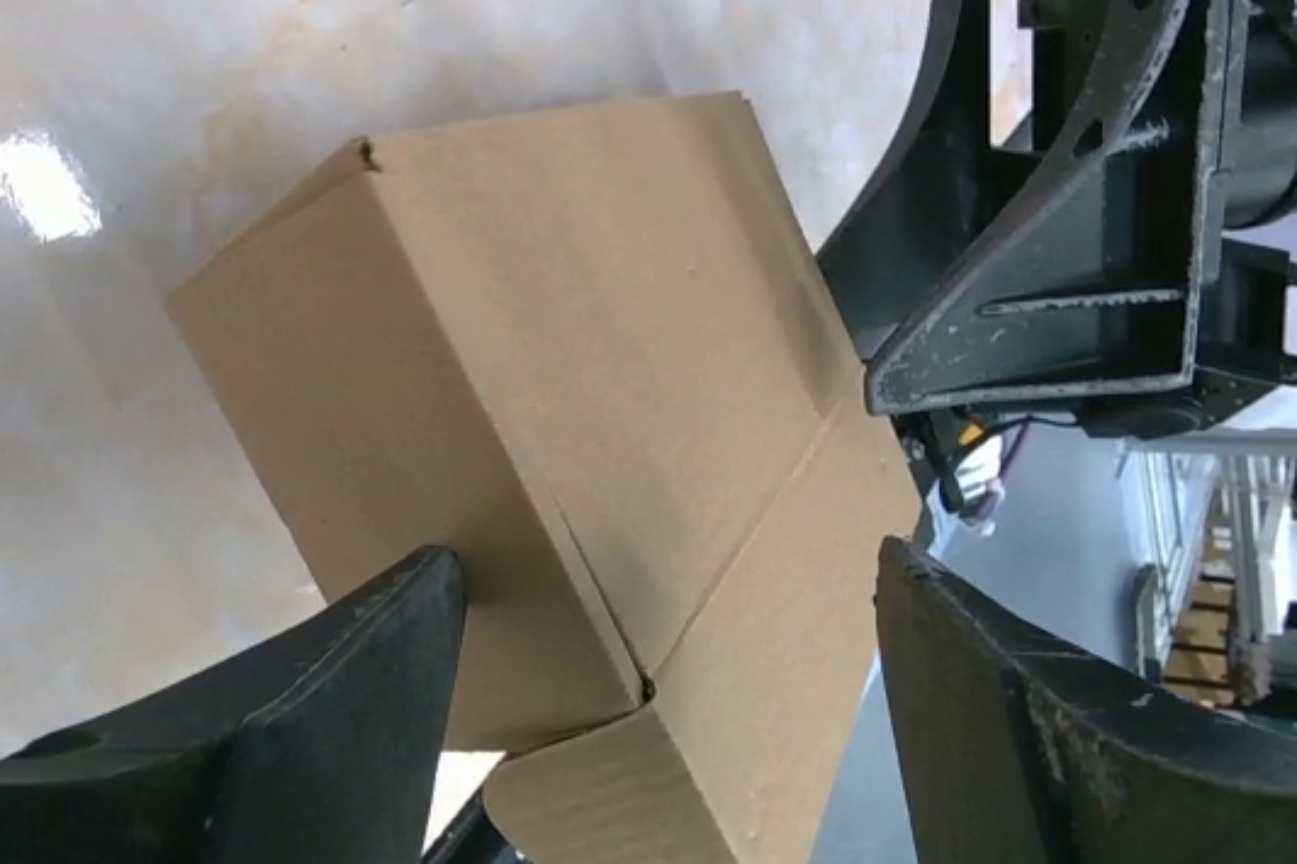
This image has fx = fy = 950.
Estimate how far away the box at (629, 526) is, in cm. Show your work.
Real size ~ 14.1 cm
Endpoints: (418, 132), (807, 856)
Size in the image = sqrt((807 - 418)**2 + (856 - 132)**2) = 822 px
Distance = focal length * real size / size in the image = 950 * 14.1 / 822 = 16.3 cm
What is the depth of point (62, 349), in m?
0.186
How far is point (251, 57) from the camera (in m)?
0.214
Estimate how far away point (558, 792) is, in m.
0.160
